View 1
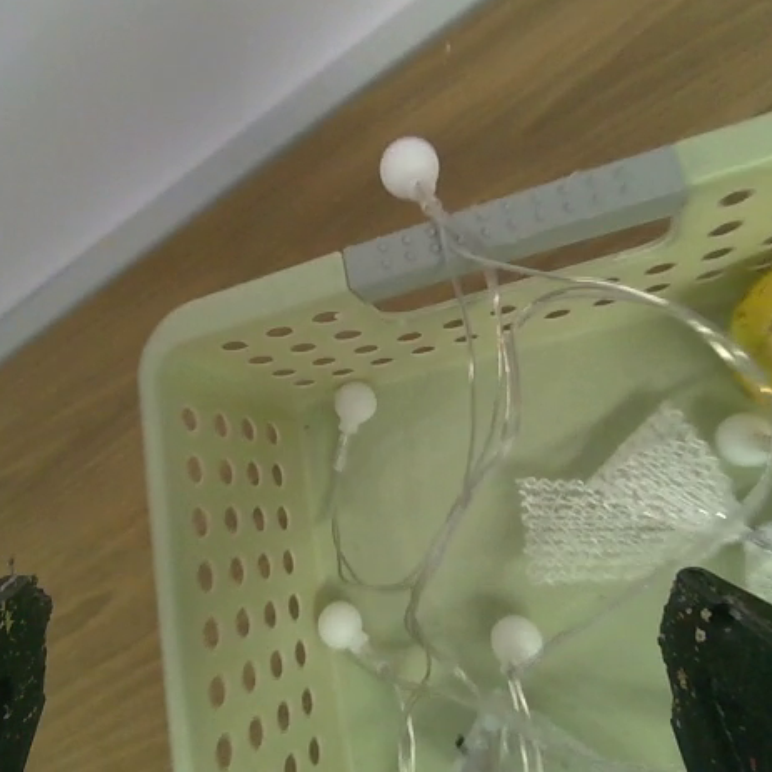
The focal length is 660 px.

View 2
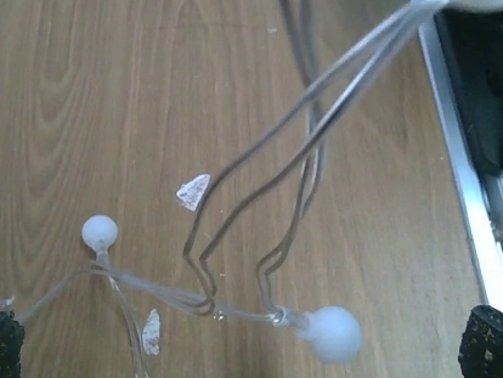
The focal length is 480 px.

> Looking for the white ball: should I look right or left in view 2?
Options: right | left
left
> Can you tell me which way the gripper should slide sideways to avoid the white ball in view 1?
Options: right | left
left
